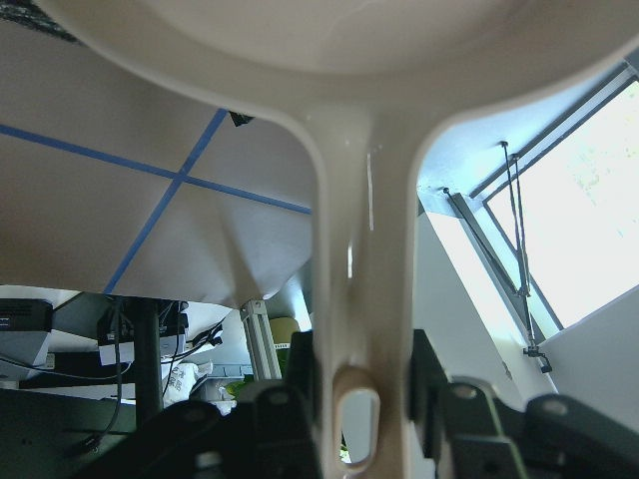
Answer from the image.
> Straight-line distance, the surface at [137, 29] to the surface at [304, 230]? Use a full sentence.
A straight line from the surface at [137, 29] to the surface at [304, 230] would be 47.2 centimetres long.
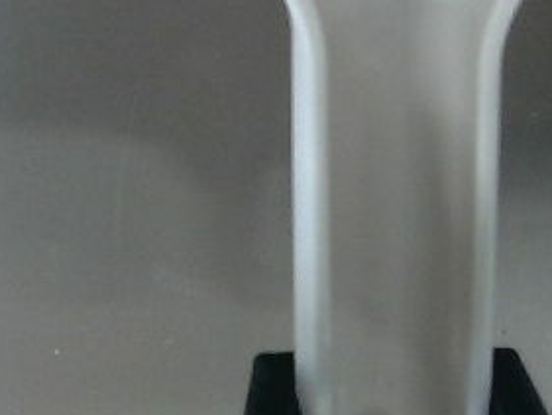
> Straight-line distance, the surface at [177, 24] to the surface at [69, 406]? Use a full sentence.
A straight line from the surface at [177, 24] to the surface at [69, 406] would be 10.5 centimetres long.
